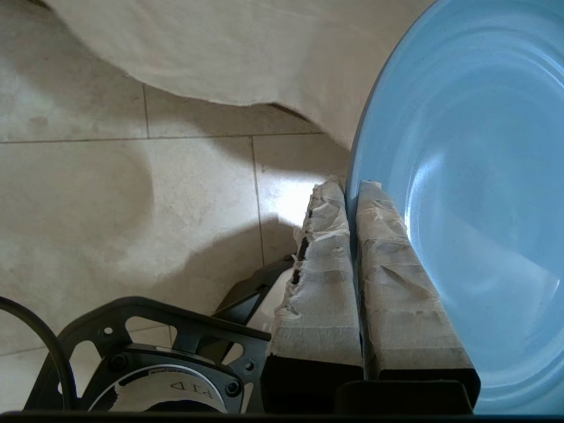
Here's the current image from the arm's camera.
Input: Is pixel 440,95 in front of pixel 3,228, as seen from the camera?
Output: yes
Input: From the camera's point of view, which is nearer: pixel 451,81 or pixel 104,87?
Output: Going with pixel 451,81.
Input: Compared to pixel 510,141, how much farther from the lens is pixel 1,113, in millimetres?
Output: by 465 mm
